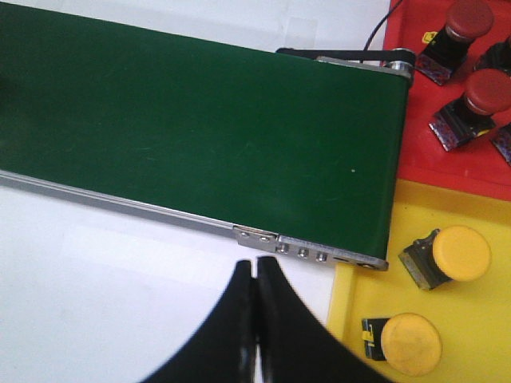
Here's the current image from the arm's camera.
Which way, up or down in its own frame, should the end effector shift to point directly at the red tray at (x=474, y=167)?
down
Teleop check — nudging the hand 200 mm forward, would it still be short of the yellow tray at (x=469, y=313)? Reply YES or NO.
NO
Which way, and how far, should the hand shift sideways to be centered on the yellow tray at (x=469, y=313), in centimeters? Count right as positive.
17.4
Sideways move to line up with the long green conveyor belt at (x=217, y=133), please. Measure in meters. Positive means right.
-0.032
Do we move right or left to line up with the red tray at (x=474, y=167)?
right
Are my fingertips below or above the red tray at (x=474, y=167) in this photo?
below
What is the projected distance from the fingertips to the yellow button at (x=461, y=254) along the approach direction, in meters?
0.137
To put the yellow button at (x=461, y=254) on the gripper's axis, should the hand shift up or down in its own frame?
down
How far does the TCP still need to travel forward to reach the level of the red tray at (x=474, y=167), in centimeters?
24.8
